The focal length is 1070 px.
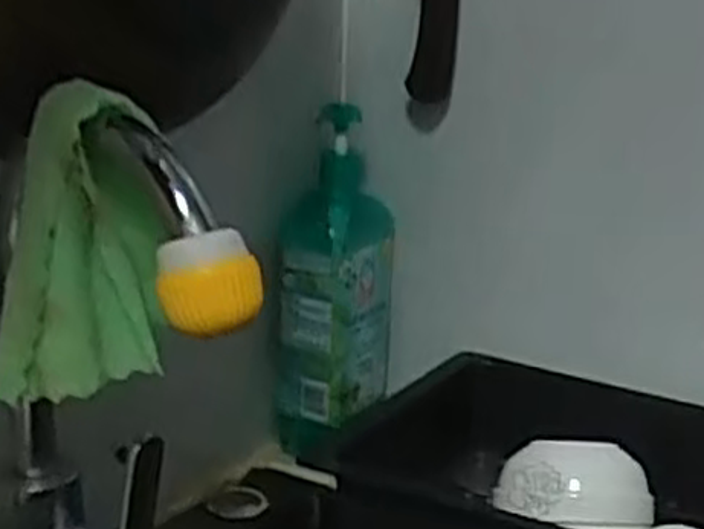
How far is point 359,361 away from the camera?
0.860 metres

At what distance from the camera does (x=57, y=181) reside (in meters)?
0.520

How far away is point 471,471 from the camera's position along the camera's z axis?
32.70 inches

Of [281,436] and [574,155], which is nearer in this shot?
[574,155]

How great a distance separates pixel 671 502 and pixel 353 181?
345 mm

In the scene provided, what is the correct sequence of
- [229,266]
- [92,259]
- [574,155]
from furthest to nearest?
[574,155]
[92,259]
[229,266]

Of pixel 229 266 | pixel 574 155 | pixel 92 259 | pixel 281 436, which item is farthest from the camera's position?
pixel 281 436

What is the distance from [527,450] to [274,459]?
24.6cm

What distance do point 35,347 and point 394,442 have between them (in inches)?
14.56

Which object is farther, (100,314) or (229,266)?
(100,314)

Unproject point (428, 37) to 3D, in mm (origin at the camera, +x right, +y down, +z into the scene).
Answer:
(58, -165, 804)

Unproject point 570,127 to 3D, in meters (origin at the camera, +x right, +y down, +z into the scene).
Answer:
(0.147, -0.092, 0.718)

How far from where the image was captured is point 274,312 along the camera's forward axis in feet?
2.743

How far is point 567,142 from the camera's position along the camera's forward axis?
750 millimetres

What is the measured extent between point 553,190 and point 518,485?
0.832ft

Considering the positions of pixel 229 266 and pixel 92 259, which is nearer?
pixel 229 266

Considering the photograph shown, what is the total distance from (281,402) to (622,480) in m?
0.295

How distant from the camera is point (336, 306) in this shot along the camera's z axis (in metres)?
0.824

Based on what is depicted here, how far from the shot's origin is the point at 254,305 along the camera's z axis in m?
0.493

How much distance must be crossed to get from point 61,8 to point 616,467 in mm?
443

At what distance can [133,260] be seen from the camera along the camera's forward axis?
0.552 metres

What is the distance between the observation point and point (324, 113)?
0.817 m

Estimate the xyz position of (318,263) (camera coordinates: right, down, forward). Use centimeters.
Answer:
(-2.3, 0.1, 81.5)
